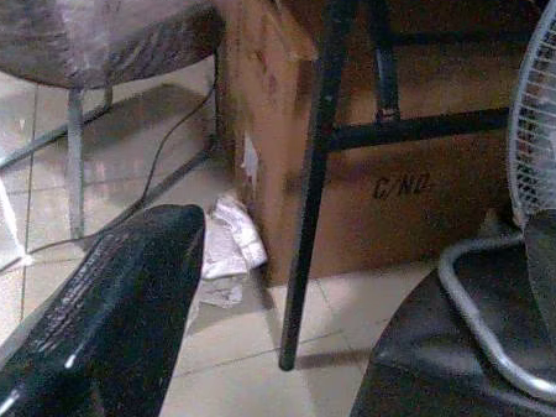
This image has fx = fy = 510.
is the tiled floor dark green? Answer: no, it's a pale cream colour
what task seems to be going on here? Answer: no clear task can be made out, the view just shows the floor and some furniture.
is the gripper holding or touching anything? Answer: nothing that can be seen
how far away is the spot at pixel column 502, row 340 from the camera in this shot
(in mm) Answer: 583 millimeters from the camera.
